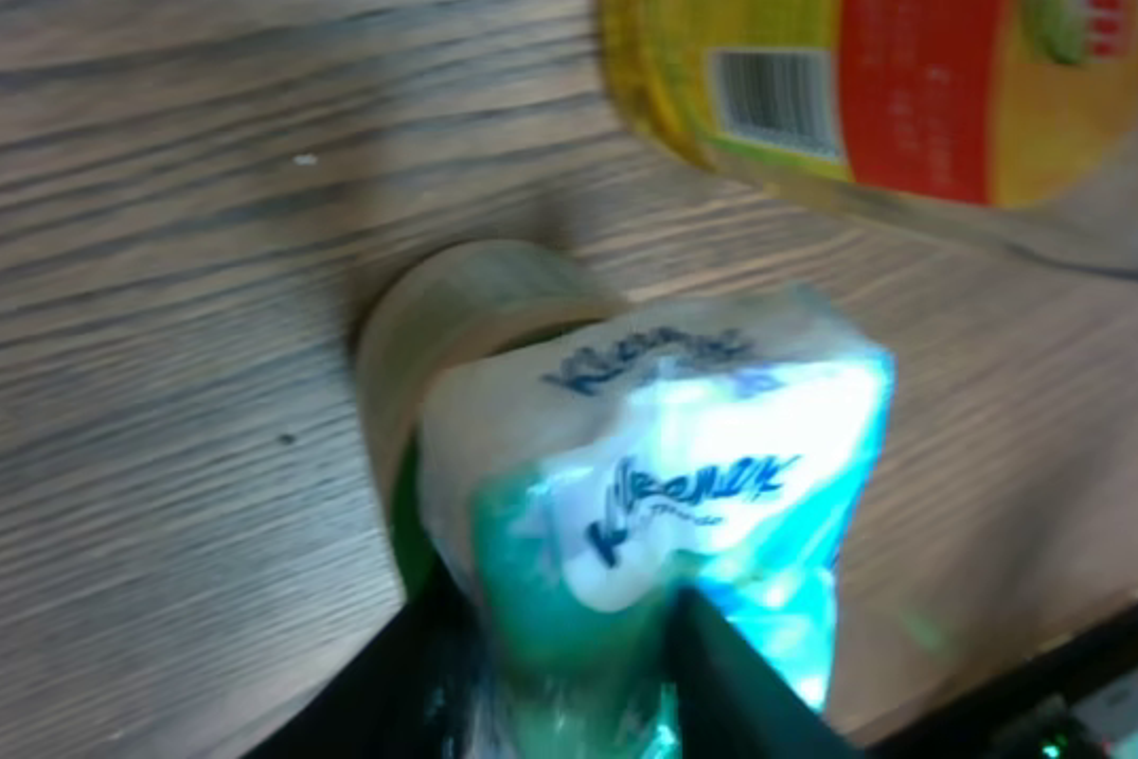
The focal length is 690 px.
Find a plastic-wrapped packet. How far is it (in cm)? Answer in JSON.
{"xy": [647, 450], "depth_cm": 6.9}
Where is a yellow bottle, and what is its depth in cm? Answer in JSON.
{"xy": [994, 121], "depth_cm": 7.3}
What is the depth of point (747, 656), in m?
0.073
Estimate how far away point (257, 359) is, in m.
0.157
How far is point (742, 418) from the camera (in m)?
0.072
